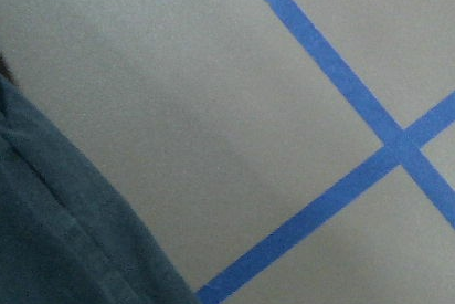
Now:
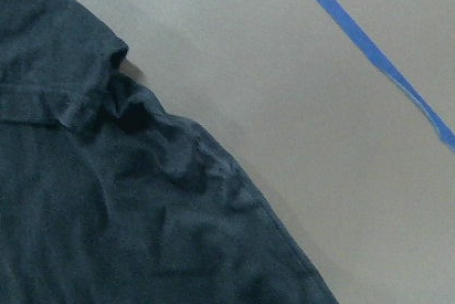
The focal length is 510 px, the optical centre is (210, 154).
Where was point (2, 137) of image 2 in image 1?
out of view
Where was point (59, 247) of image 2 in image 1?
out of view
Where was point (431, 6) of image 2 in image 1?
out of view
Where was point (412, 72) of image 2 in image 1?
out of view
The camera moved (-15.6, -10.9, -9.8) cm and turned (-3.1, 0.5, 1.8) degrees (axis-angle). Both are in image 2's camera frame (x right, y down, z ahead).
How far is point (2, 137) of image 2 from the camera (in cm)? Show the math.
In image 1: out of view, so can't triangulate
Estimated depth ~ 34.6 cm
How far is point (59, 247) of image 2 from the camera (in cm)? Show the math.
In image 1: out of view, so can't triangulate
Estimated depth ~ 33.4 cm
